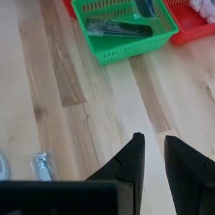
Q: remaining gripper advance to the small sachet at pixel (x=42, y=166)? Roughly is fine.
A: About 14 cm
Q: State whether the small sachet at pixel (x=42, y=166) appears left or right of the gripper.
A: Left
